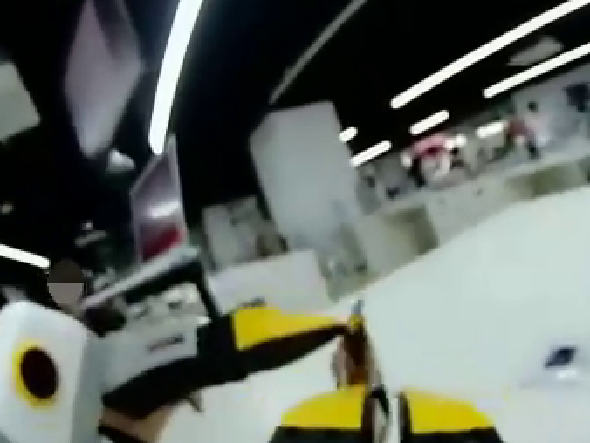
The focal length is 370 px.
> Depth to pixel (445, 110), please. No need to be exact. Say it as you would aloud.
four hundred seventy centimetres
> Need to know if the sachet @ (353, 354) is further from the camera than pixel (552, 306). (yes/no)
no
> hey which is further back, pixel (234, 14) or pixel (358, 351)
pixel (234, 14)
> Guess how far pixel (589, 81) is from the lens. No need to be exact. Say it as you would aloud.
three hundred forty-five centimetres
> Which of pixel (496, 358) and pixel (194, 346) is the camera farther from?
pixel (496, 358)
